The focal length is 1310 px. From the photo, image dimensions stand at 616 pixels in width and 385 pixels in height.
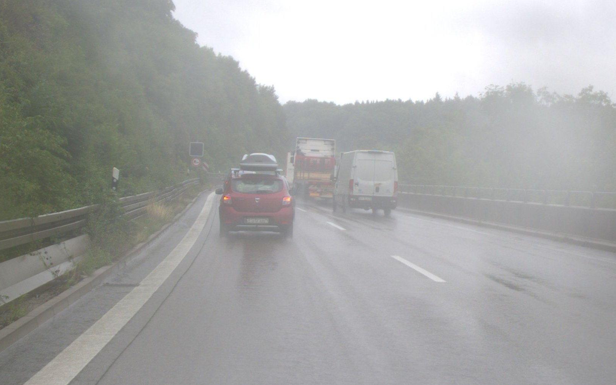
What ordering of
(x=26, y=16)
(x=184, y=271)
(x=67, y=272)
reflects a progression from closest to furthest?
(x=67, y=272) < (x=184, y=271) < (x=26, y=16)

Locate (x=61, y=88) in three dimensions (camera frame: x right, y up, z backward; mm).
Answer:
(-6271, 2623, -33240)

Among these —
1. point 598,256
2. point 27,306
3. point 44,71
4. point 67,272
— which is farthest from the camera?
point 44,71

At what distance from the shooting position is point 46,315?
507 inches

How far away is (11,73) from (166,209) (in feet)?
19.5

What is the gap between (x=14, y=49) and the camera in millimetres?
34084

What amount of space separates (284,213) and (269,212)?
1.17ft

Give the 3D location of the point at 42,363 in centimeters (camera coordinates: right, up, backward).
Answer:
(-204, -131, -1004)

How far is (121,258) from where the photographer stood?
63.5 feet

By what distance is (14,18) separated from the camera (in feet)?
110

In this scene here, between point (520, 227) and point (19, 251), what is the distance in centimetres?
2457

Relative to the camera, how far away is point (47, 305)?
13.9 metres

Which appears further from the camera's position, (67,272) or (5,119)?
(5,119)

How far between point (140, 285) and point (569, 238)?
16610mm

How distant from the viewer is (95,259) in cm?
1782

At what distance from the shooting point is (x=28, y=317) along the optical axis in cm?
1257

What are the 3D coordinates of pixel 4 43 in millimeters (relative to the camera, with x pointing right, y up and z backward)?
(-7216, 3521, -31011)

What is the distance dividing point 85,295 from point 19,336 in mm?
3842

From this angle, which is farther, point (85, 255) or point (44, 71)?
point (44, 71)

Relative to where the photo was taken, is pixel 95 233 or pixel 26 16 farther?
pixel 26 16

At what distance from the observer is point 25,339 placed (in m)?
11.2

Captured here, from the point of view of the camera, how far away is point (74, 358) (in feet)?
34.7

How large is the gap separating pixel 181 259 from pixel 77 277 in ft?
22.8
